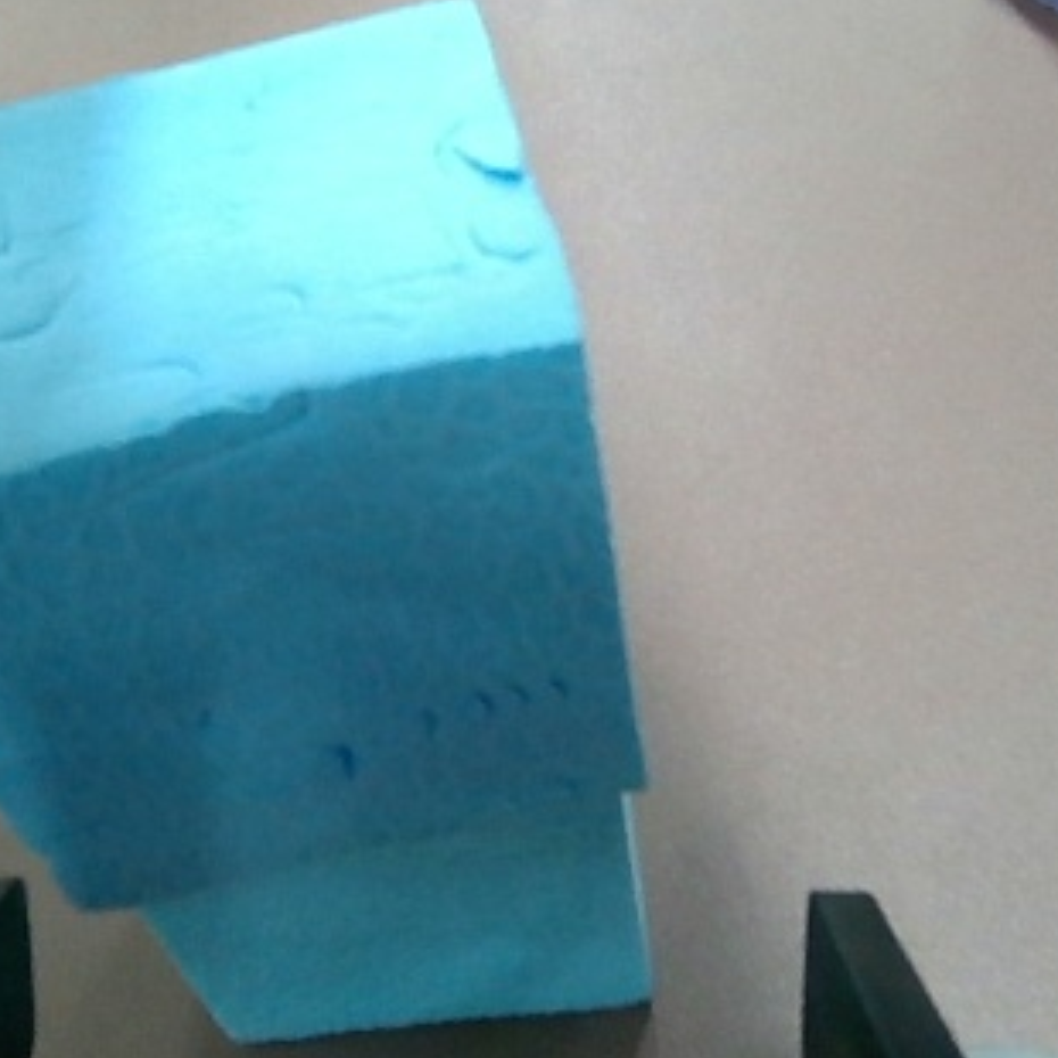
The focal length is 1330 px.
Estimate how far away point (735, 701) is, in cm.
21.2
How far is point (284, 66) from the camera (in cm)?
13.4
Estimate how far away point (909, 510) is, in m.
0.236
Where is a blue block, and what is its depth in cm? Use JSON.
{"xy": [203, 496], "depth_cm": 10.4}
